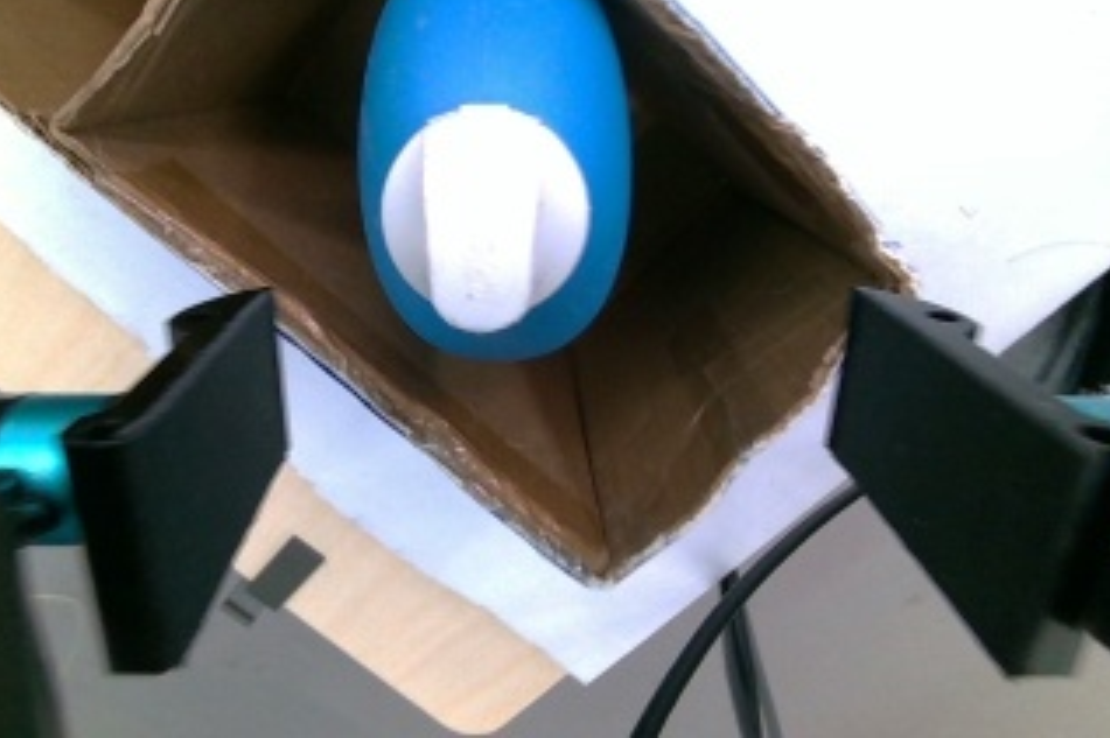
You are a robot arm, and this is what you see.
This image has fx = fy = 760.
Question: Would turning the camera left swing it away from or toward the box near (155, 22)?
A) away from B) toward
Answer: B) toward

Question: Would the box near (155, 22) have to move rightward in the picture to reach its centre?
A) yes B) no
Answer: A) yes

